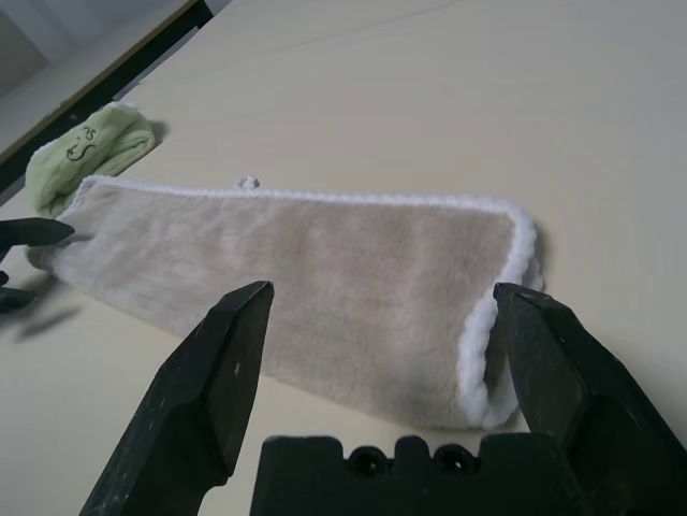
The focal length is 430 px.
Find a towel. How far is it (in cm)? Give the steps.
Pixel: (115, 137)
Endpoints: (29, 195), (144, 117)
Apparent size = sqrt((144 - 29)^2 + (195 - 117)^2) = 139 px
Actual size ≈ 16.7 cm
Depth = focal length * actual size / apparent size = 430 * 16.7 / 139 = 51.7 cm
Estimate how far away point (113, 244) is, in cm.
38.1
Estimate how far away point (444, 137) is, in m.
0.291
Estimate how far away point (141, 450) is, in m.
0.068
